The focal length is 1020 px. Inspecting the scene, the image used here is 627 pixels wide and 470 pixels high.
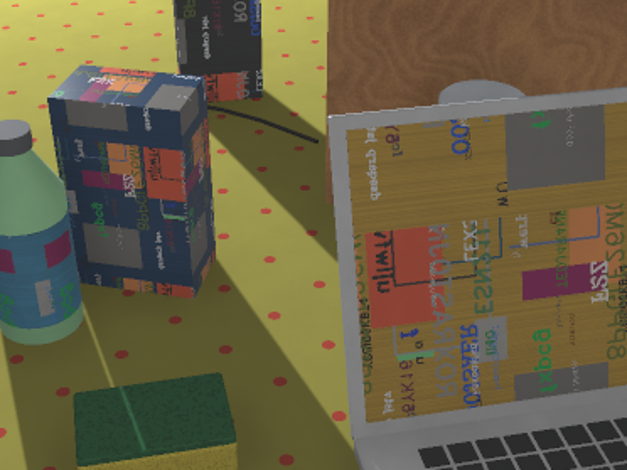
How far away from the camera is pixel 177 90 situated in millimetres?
736

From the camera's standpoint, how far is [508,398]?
0.671 metres

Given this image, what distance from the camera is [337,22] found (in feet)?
2.703

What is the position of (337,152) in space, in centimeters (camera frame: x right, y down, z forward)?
(1.5, -5.0, 61.8)

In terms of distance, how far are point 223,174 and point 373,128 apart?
0.363 metres

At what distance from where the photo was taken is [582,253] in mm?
662

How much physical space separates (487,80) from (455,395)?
0.950 feet

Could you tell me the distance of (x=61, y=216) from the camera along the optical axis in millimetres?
714

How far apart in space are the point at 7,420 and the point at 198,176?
0.736 ft

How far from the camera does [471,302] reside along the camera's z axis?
65.3cm

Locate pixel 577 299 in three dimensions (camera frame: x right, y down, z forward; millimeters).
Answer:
(171, 42, 668)

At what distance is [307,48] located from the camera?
1.213 metres

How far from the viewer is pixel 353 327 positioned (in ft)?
2.102

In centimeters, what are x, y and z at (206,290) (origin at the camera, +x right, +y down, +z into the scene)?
(-8.5, 4.4, 80.7)

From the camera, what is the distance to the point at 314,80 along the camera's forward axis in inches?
44.80
